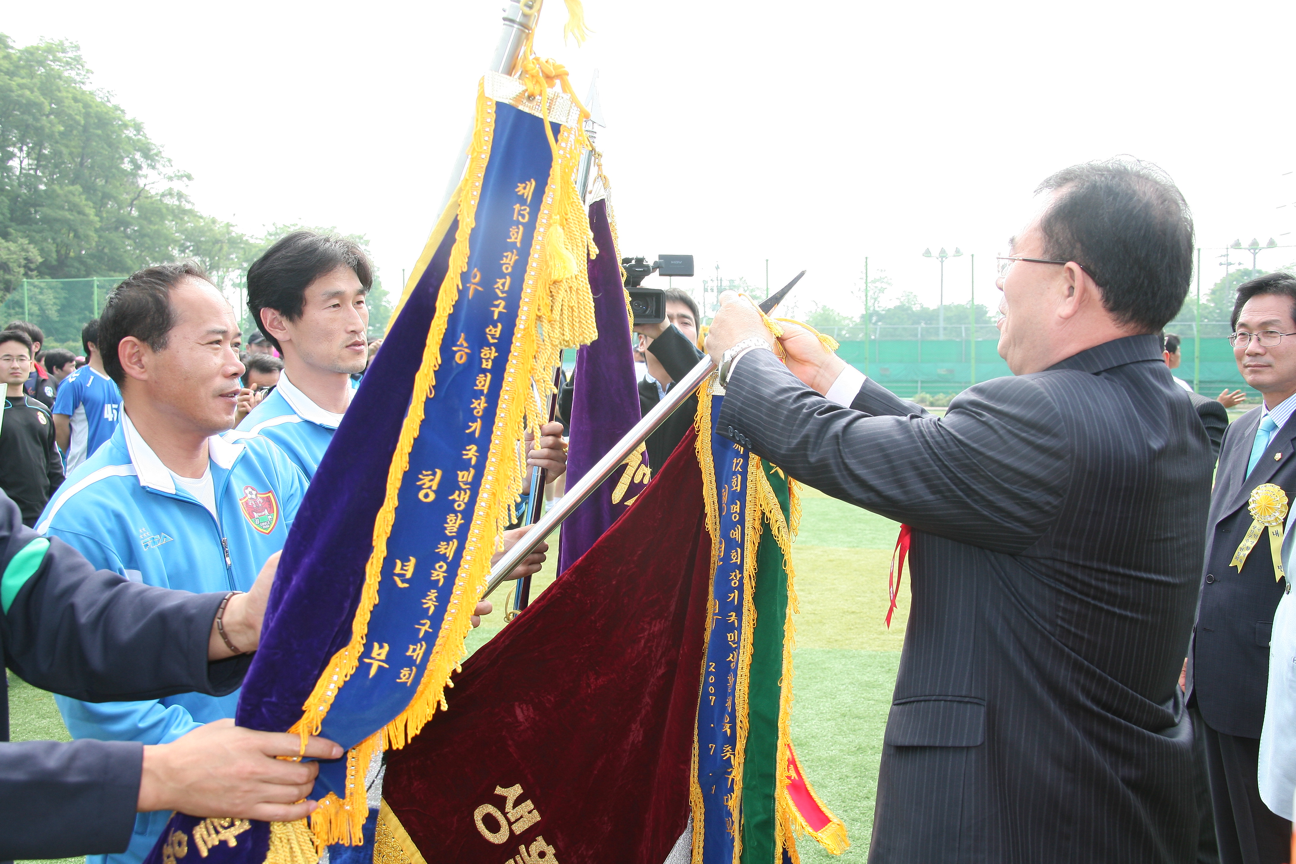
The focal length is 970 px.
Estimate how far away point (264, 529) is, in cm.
152.6
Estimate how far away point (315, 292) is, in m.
1.734
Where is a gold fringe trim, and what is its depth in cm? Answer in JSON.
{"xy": [503, 472], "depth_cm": 106.6}
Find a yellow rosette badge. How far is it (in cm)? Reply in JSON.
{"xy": [1262, 519], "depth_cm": 180.2}
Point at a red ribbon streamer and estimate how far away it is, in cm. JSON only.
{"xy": [897, 568], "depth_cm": 135.1}
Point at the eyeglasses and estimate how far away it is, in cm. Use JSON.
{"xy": [1034, 260], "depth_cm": 116.9}
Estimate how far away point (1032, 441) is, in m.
1.084
